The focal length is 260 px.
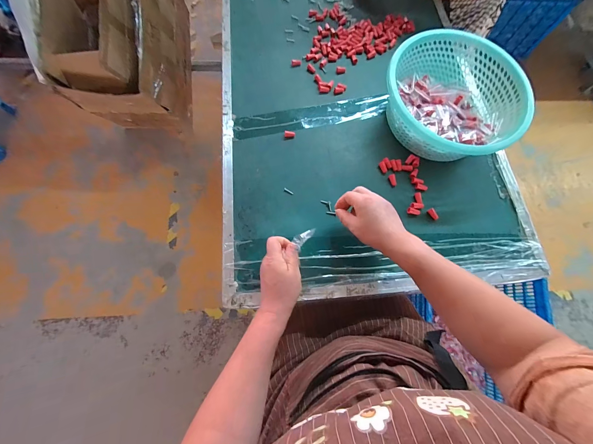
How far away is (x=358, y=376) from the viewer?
30.7cm

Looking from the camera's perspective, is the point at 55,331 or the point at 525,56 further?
the point at 525,56

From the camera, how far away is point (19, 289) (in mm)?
1128

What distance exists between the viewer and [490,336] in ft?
1.01

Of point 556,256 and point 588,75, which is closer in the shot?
point 556,256

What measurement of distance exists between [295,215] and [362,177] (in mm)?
163

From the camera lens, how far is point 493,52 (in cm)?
52.0

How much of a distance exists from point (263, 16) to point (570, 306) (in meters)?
1.78

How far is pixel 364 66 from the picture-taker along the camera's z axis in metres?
0.64

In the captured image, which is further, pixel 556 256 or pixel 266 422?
pixel 556 256

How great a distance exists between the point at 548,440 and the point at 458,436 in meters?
0.06

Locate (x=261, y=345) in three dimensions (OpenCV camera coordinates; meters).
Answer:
(-0.049, 0.170, 0.352)

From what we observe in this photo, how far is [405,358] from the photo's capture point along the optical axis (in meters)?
0.34

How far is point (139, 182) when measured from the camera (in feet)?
4.24

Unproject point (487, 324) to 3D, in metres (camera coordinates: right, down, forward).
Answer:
(0.232, 0.125, 0.311)

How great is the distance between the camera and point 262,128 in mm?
571

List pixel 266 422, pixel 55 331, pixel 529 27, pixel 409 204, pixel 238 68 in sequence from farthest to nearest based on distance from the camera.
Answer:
pixel 529 27
pixel 55 331
pixel 238 68
pixel 409 204
pixel 266 422

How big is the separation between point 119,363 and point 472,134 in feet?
4.69

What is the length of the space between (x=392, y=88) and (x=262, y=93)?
11.65 inches

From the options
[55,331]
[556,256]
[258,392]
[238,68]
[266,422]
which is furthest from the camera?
[556,256]

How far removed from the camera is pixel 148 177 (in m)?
1.30

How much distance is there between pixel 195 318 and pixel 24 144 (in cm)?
133.1

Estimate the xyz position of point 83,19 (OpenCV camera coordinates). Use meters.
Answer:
(-0.923, -0.879, 1.108)
